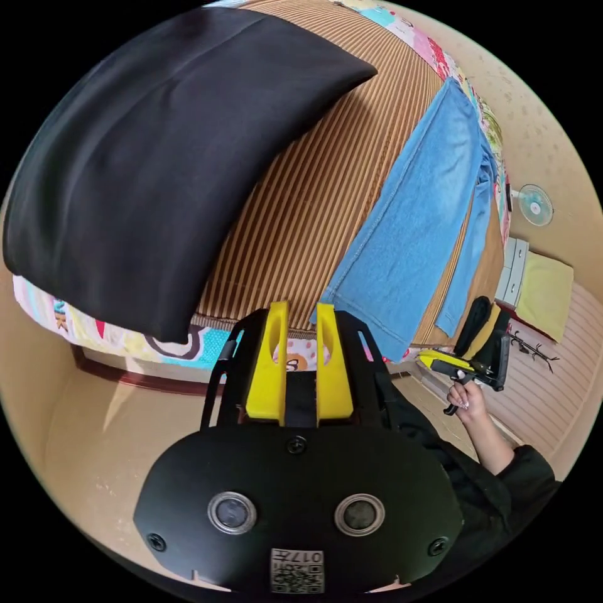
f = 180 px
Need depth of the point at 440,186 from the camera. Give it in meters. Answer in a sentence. The camera sees the point at 440,186 at a depth of 0.262 meters.
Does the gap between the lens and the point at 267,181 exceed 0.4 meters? nope
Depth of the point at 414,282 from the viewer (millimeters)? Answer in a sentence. The point at 414,282 has a depth from the camera of 332 millimeters.
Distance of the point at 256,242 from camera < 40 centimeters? yep
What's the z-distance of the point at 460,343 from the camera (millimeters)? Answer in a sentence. The point at 460,343 has a depth from the camera of 708 millimeters.
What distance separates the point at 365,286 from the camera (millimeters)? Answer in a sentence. From the lens, the point at 365,286 is about 288 millimeters away.
